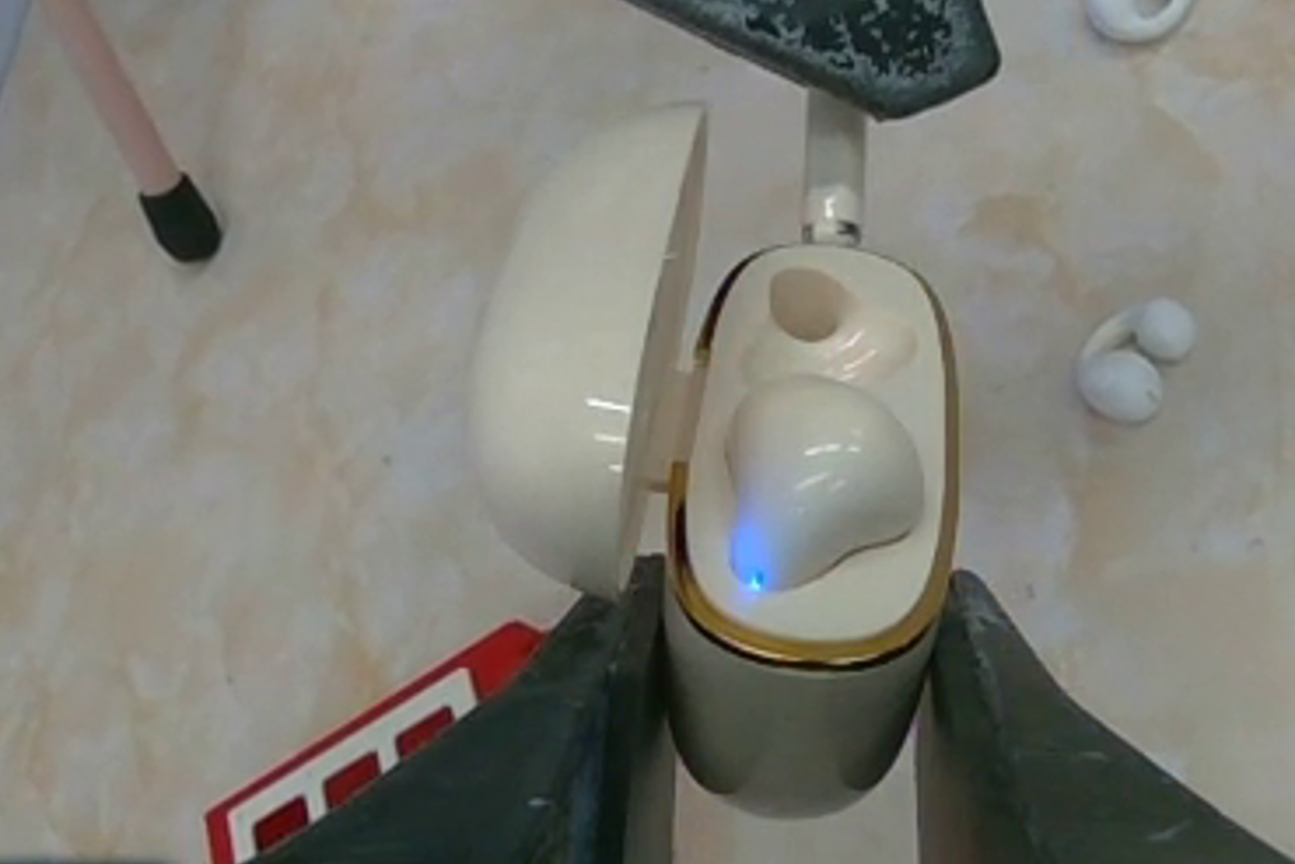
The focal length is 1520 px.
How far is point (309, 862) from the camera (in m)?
0.080
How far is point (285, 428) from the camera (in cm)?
44.9
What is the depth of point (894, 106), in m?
0.144
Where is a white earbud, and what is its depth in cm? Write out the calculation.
Pixel: (1153, 330)
Endpoints: (1101, 415), (1164, 297)
Span in pixels = sqrt((1164 - 1101)^2 + (415 - 297)^2) = 134 px
Real span ≈ 2.8 cm
Distance from the camera = focal length * real span / span in pixels = 1520 * 2.8 / 134 = 31.8 cm
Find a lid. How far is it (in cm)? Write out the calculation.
Pixel: (586, 309)
Endpoints: (484, 324), (677, 355)
Span in pixels = sqrt((677 - 484)^2 + (355 - 324)^2) = 195 px
Real span ≈ 1.5 cm
Distance from the camera = focal length * real span / span in pixels = 1520 * 1.5 / 195 = 11.7 cm
